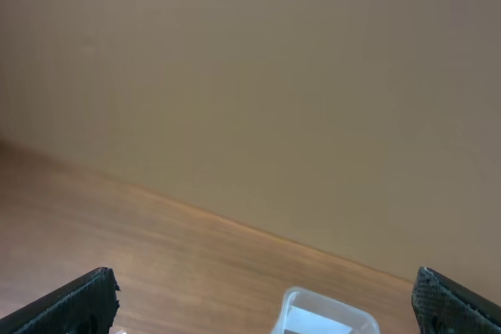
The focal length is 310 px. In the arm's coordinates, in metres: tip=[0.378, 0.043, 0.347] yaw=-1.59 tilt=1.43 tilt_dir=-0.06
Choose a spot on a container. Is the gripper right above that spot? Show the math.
Container: at (319, 321)
Spot straight below the gripper: below the picture
Offset right in the picture ≈ 0.170 m
Offset up in the picture ≈ 0.178 m
Picture right, in the arm's axes = (cos(yaw), sin(yaw)) = (cos(-1.59), sin(-1.59)) = (-0.019, -1.000)
Picture up, in the arm's axes = (-sin(yaw), cos(yaw)) = (1.000, -0.019)
Move = offset right · picture right + offset up · picture up = 0.170 · (-0.019, -1.000) + 0.178 · (1.000, -0.019) = (0.175, -0.173) m
New position = tip + move = (0.378, 0.043) + (0.175, -0.173) = (0.553, -0.130) m
Distance to move = √(0.175² + (-0.173)²) = 0.246 m
Lined up (within 0.02 m)? 0.246 ≥ 0.02, so no
